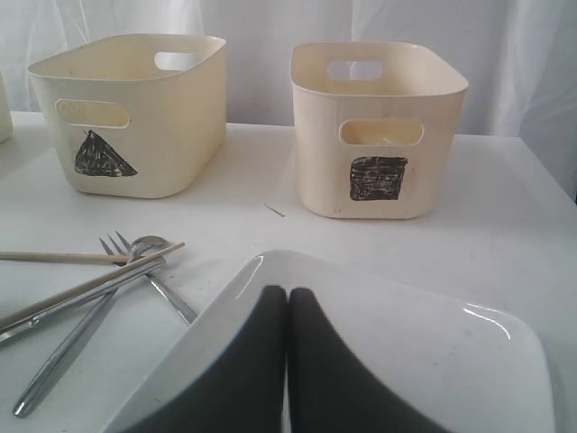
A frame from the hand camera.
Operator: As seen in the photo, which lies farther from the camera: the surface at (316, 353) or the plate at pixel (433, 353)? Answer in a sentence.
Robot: Of the surface at (316, 353) and the plate at pixel (433, 353), the one sitting further away is the plate at pixel (433, 353).
